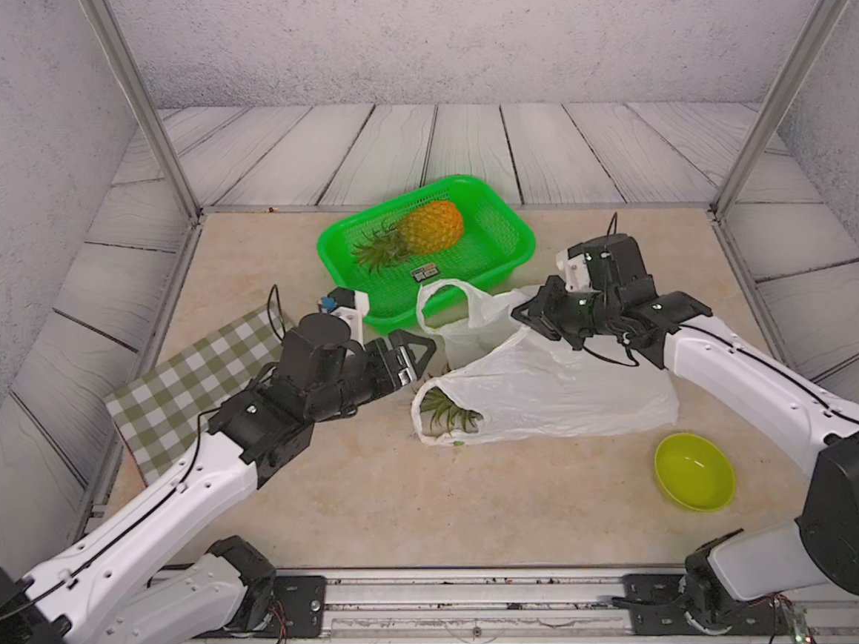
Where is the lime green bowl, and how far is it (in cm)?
(694, 473), 85.4 cm
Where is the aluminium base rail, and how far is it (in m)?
(364, 608), 0.759 m
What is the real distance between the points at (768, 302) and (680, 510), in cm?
51.9
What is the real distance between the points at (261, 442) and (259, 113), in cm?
73.5
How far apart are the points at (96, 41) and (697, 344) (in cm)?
100.8
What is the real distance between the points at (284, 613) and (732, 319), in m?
0.90
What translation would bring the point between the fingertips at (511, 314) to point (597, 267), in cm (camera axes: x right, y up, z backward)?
8.1, 7.6, 16.4
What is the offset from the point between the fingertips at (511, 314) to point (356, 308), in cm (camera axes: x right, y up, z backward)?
-21.6, 2.3, 12.9
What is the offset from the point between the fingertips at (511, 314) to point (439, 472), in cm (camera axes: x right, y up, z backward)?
-10.8, -24.7, -2.3
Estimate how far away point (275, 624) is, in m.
0.73
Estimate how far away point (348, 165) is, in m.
1.19
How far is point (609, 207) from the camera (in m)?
1.26
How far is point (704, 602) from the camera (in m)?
0.66
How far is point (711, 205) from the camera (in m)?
1.26
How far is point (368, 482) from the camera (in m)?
0.86
